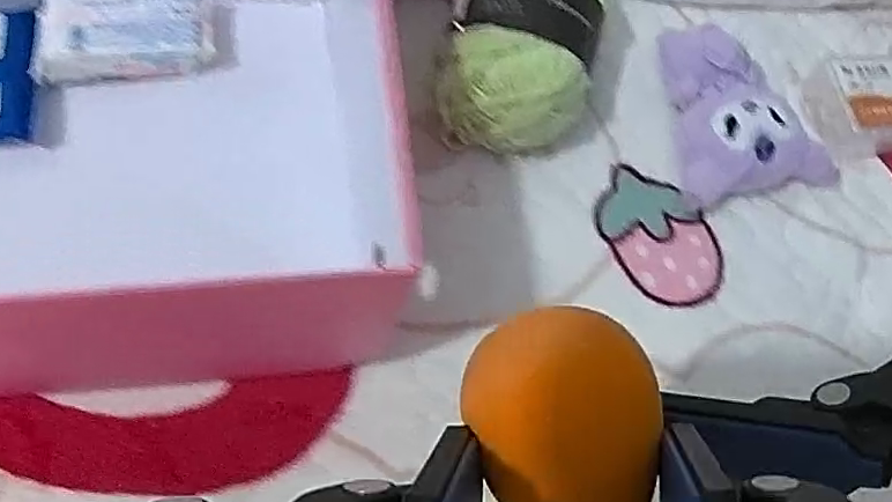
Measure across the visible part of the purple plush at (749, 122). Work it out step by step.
Actual span: about 9.0 cm
Endpoints: (733, 37), (762, 191)
Span in the image = sqrt((762 - 733)^2 + (191 - 37)^2) = 157 px
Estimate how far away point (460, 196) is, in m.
0.423
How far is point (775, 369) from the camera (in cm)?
43.7
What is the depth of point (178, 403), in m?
0.333
